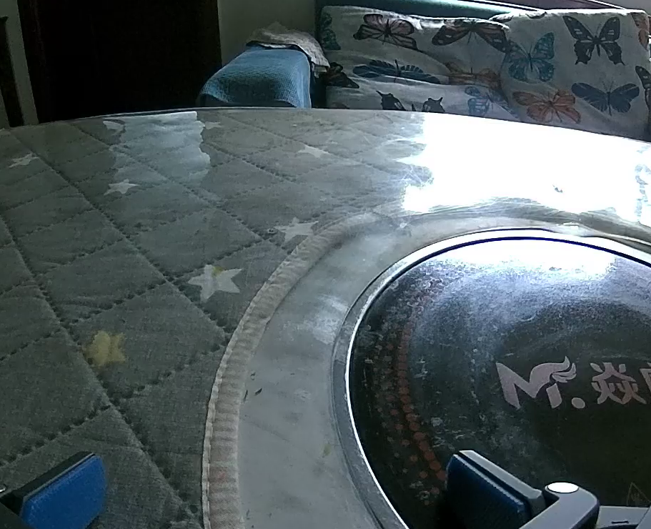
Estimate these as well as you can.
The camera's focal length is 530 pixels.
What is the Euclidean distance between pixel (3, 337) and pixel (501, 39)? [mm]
roughly 1722 mm
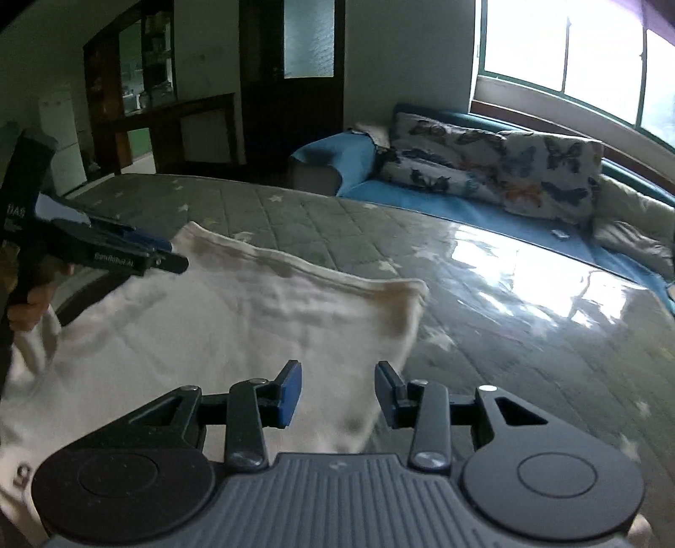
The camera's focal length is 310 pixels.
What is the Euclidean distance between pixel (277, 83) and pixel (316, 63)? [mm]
roughly 407 mm
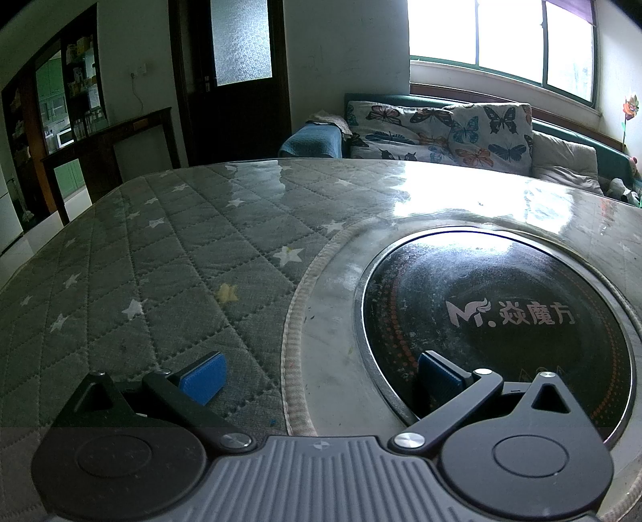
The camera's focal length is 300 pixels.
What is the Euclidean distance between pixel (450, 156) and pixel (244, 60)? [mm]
roughly 1792 mm
